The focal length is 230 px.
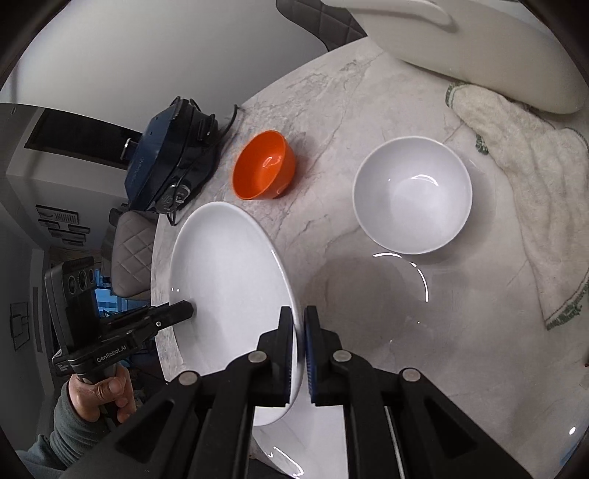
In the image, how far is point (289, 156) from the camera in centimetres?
27.7

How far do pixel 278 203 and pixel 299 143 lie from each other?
0.10 m

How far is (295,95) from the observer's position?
34.7 cm

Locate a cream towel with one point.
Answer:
[530, 192]

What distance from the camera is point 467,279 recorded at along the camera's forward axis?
0.549 feet

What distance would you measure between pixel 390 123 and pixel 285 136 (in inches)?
7.17

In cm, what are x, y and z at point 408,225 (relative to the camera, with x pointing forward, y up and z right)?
(21.2, 3.1, 11.6)

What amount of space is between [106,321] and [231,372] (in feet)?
0.76

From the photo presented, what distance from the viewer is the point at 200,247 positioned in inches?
7.34

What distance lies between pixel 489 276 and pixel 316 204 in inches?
8.73

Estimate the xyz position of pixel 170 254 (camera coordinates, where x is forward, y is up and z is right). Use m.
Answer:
(0.591, 0.004, -0.368)

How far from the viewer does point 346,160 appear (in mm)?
268

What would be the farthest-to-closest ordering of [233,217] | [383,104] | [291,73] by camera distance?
[291,73]
[383,104]
[233,217]

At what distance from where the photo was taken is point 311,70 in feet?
1.09

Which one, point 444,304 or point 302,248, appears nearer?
point 444,304

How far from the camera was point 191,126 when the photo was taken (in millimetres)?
400

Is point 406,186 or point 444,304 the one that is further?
point 406,186

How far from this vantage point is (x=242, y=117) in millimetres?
450

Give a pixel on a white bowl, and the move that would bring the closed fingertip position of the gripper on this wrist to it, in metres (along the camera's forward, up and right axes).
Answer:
[412, 199], offset (0.081, 0.096, 0.122)
